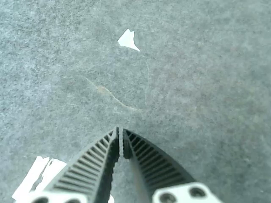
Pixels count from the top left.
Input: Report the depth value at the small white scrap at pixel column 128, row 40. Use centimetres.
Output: 16.3
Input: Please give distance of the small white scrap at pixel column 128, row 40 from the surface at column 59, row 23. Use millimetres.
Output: 63
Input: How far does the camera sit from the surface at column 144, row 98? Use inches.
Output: 6.0
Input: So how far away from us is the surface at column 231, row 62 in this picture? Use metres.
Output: 0.155
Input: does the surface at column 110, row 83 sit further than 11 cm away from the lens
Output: yes
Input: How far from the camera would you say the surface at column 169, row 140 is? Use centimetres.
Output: 14.3
